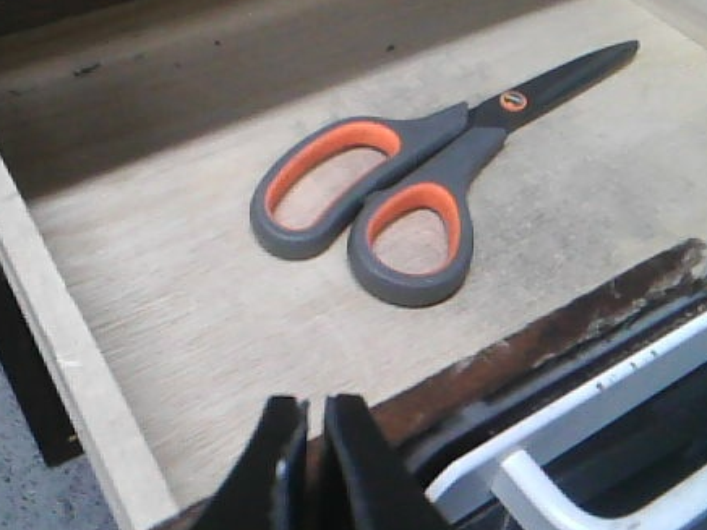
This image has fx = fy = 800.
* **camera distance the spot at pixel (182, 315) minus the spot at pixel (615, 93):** -0.089 m.
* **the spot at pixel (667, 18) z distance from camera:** 0.364 m.
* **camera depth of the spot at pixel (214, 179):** 0.280 m.
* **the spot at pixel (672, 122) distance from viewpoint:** 0.321 m.
